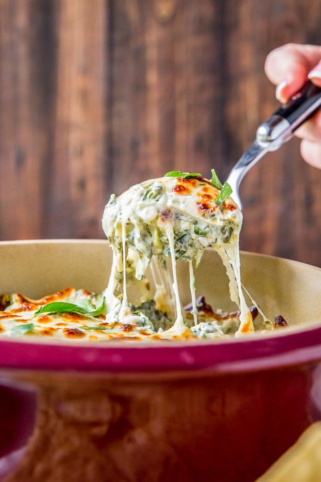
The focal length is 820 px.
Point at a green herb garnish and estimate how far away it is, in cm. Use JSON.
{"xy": [73, 307], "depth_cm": 42.4}
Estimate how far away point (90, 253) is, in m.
0.53
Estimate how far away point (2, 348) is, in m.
0.30
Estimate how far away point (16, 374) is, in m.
0.30
